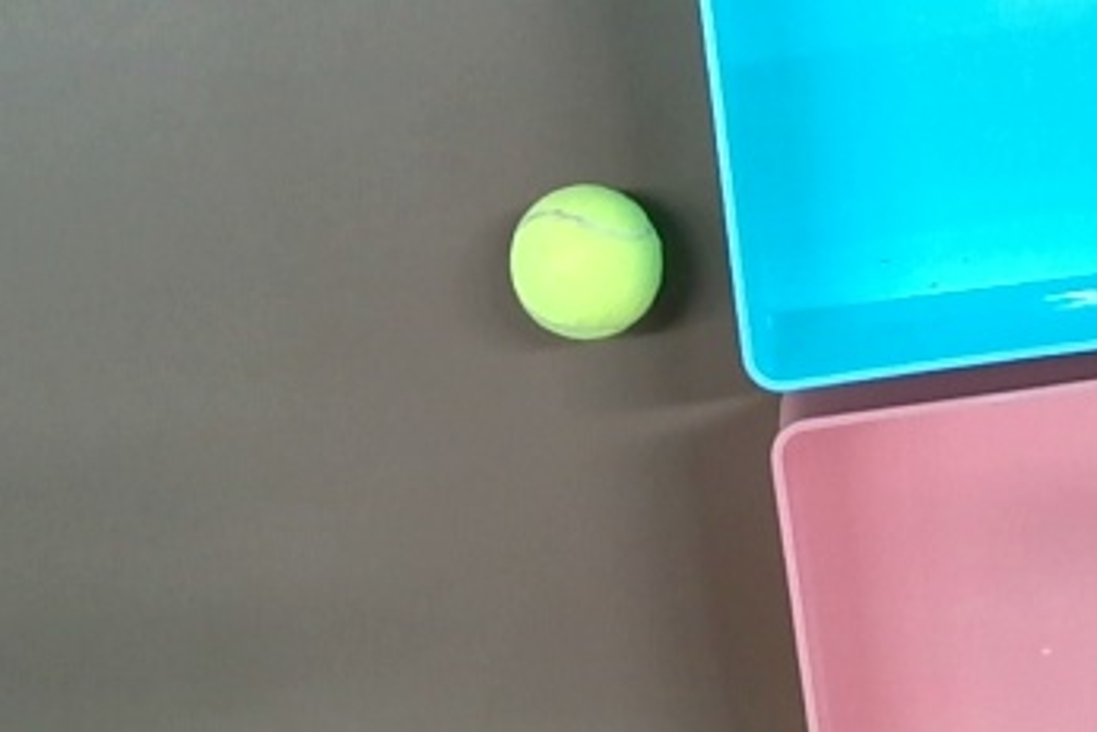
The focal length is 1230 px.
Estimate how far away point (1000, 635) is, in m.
0.611
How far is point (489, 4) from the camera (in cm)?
54.5
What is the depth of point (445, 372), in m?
0.586
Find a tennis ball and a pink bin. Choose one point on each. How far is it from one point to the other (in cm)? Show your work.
Tennis ball: pixel (584, 245), depth: about 51.0 cm
Pink bin: pixel (1092, 610), depth: about 60.7 cm
Gap in the image plane: about 29.8 cm
Depth gap = 60.7 - 51.0 = 9.7 cm
Distance = sqrt(gap in the image plane^2 + depth gap^2) = sqrt(29.8^2 + 9.7^2) = 31.3 cm
